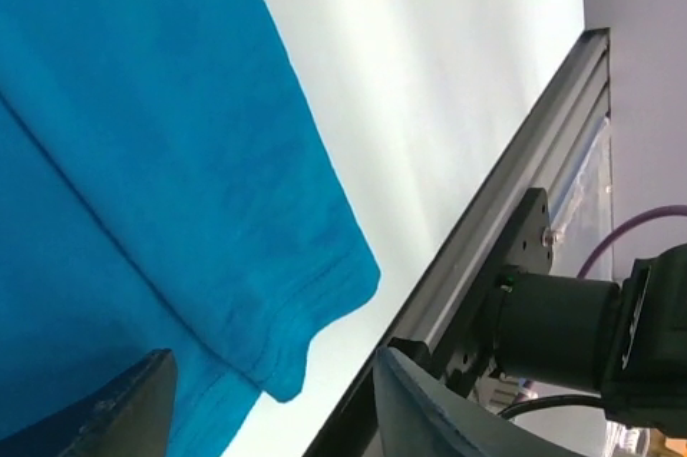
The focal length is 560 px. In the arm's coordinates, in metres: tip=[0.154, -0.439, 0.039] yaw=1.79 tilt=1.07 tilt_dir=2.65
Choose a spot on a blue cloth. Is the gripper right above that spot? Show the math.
Blue cloth: pixel (73, 171)
Spot straight below the gripper: (204, 342)
Error right in the picture ≈ -0.038 m
Error up in the picture ≈ 0.049 m
Picture right, in the arm's axes = (cos(yaw), sin(yaw)) = (cos(1.79), sin(1.79)) = (-0.217, 0.976)
Picture up, in the arm's axes = (-sin(yaw), cos(yaw)) = (-0.976, -0.217)
Move = error right × picture right + error up × picture up = -0.038 × (-0.217, 0.976) + 0.049 × (-0.976, -0.217) = (-0.040, -0.048) m
Goal = tip + move = (0.154, -0.439) + (-0.040, -0.048) = (0.114, -0.487) m
Distance to move = √((-0.040)² + (-0.048)²) = 0.062 m
Lined up (within 0.02 m)? 0.062 ≥ 0.02, so no
